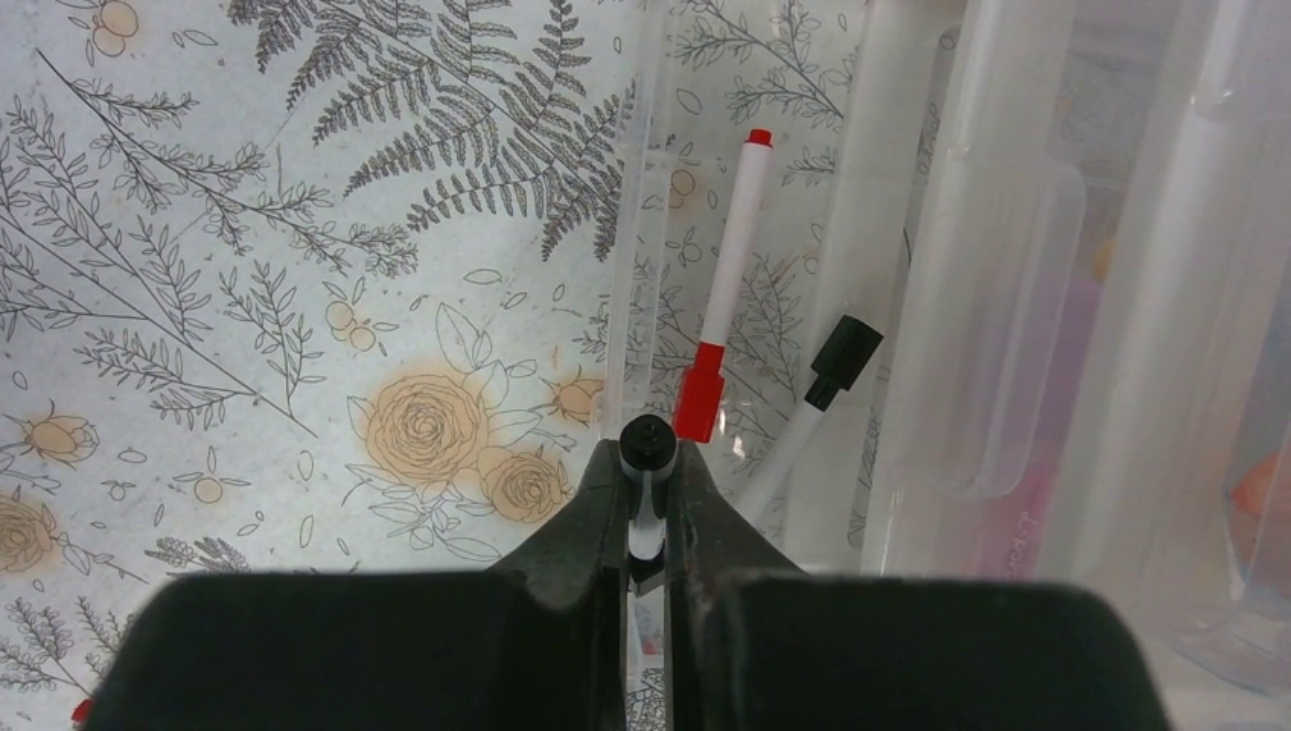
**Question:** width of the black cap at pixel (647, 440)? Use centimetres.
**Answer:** approximately 1.1 centimetres

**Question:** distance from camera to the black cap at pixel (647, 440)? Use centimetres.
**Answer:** approximately 12.9 centimetres

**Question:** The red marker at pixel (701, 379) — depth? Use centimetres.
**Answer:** approximately 22.4 centimetres

